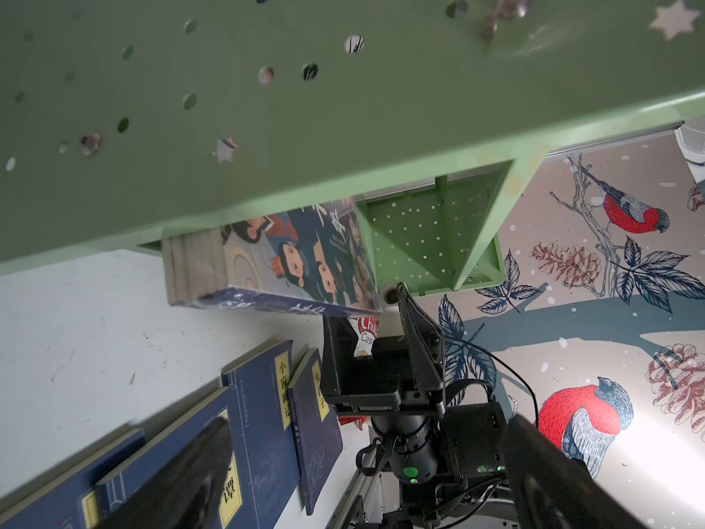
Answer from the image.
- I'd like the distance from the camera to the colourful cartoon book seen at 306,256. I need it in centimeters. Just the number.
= 16.5
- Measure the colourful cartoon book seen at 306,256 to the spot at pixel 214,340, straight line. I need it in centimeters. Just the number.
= 21.9
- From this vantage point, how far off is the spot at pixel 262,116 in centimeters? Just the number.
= 9.4
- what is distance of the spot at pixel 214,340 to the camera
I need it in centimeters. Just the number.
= 32.8
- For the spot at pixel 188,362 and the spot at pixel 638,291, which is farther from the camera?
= spot at pixel 638,291
